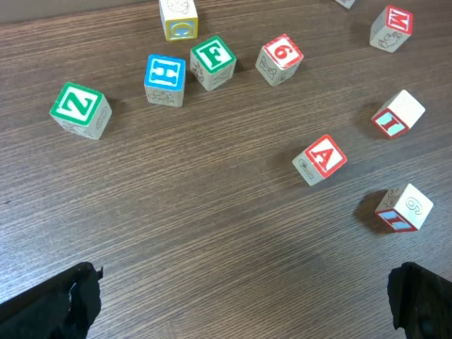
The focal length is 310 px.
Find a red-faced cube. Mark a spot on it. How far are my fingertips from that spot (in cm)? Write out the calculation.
Where the fingertips would meet: pixel (247, 278), depth: about 9.5 cm
Red-faced cube: pixel (280, 56), depth: about 27.2 cm
Ahead = object depth - fingertip depth = 27.2 - 9.5 = 17.7 cm
Right of the fingertips: about 2.7 cm
Down from the fingertips: about -13.4 cm
Distance = sqrt(ahead^2 + right^2 + down^2) = sqrt(17.7^2 + 2.7^2 + (-13.4)^2) = 22.4 cm
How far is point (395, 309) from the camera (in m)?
0.096
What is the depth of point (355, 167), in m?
0.293
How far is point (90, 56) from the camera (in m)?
0.269
